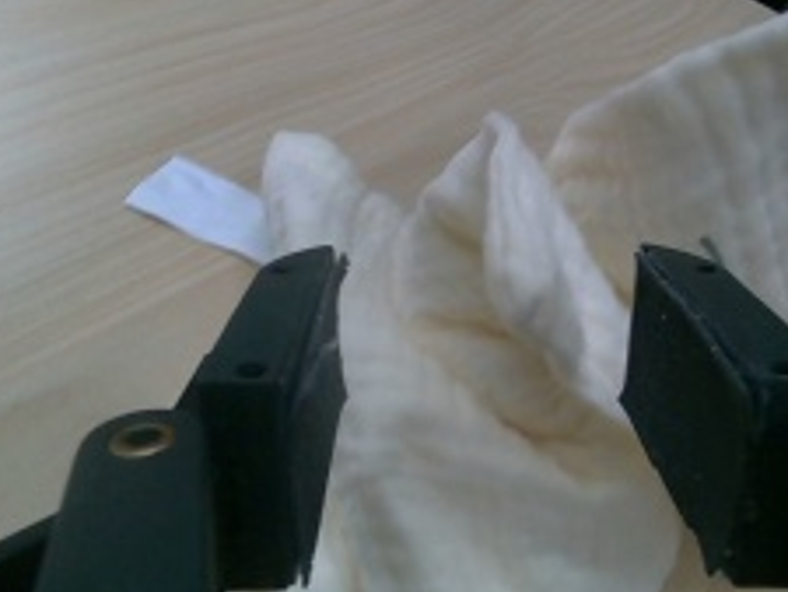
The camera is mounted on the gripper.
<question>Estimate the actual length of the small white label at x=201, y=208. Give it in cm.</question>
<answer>4.4 cm</answer>
